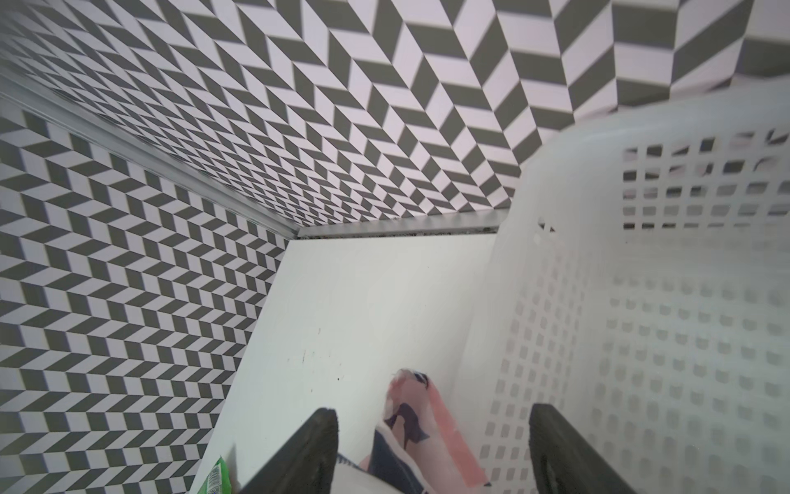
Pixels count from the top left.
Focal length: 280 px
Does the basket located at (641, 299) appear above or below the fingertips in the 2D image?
above
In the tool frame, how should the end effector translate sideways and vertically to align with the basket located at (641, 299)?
right 16.4 cm; down 2.7 cm
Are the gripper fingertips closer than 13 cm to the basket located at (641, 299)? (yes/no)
no
